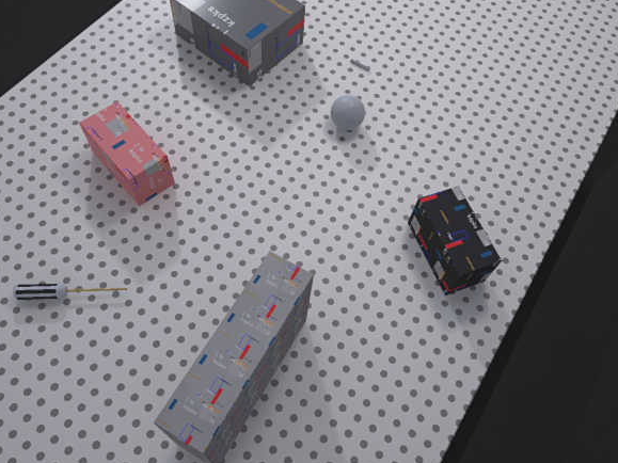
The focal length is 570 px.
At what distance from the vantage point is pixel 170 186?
0.87 m

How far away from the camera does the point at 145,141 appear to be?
81.9cm

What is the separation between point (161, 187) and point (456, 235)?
0.43m

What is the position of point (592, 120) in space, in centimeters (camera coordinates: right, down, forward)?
(49.5, -19.4, 98.4)

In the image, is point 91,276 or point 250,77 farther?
point 250,77

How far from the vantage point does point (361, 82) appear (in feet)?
3.25

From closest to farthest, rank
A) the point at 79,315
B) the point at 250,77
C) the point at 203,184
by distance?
the point at 79,315 < the point at 203,184 < the point at 250,77

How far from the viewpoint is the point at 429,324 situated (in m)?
0.79

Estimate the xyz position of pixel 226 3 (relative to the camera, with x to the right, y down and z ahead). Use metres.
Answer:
(-0.135, -0.375, 0.941)

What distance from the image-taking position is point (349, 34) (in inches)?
41.06

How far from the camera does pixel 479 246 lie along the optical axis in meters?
0.77

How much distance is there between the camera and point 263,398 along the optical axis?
0.73m

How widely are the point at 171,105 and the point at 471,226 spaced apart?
0.52 m

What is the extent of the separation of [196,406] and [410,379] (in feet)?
1.02

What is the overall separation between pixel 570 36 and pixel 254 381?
35.27 inches

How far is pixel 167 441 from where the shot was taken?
70.5 cm

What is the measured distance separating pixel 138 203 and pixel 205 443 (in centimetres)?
40.9

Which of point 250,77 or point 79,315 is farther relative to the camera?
point 250,77

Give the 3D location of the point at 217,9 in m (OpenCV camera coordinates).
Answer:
(-0.150, -0.364, 0.933)

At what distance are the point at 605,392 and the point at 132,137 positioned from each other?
0.78 metres

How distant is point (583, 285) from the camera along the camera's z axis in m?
1.27

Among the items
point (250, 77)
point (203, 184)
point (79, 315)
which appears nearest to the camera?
point (79, 315)
